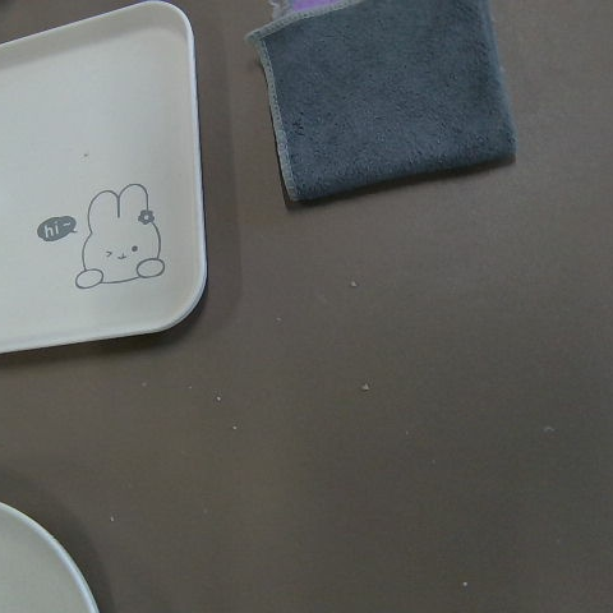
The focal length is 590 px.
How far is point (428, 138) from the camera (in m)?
0.312
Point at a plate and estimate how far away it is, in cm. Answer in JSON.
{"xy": [24, 173], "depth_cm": 39.8}
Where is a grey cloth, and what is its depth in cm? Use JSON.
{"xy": [387, 90], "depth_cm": 32.7}
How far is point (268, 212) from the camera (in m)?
0.341
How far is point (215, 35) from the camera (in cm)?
38.0
